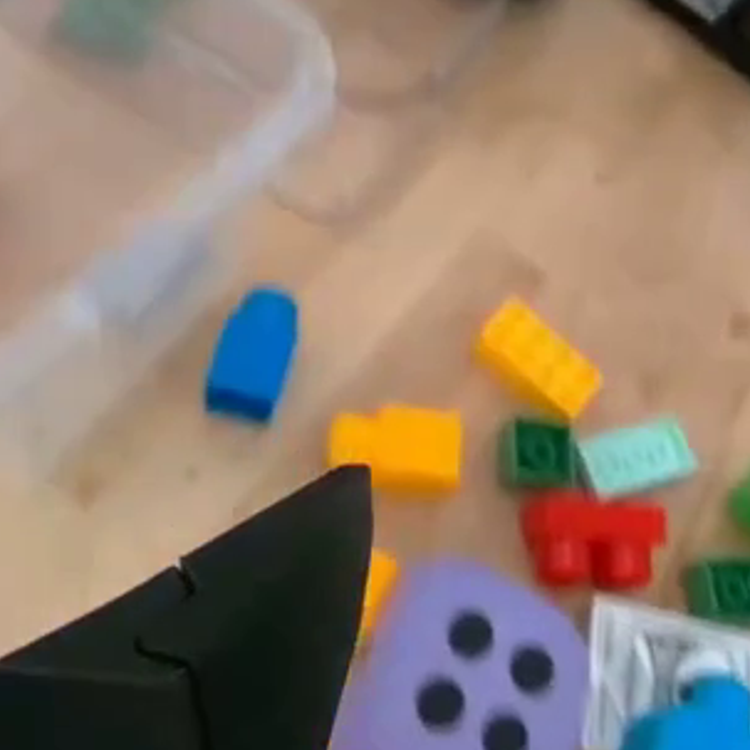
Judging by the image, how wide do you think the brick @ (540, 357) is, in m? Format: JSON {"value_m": 0.036}
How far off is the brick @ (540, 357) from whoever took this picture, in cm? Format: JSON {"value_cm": 41.7}
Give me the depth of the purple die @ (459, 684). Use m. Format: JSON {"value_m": 0.271}
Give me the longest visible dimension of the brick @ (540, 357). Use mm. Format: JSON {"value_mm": 65}
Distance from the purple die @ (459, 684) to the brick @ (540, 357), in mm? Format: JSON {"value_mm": 186}
